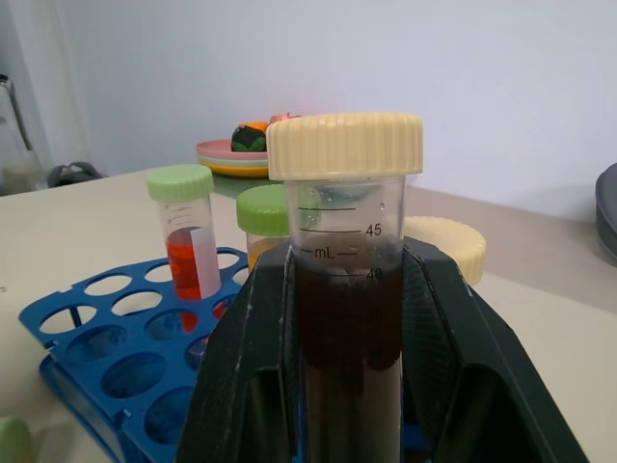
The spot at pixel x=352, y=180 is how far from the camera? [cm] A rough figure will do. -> It's 7 cm away.
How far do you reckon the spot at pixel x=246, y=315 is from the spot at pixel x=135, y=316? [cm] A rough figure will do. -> My estimate is 17 cm.
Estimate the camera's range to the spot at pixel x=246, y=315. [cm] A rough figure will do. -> 7 cm, roughly.
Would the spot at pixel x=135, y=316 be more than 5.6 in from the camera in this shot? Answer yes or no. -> yes
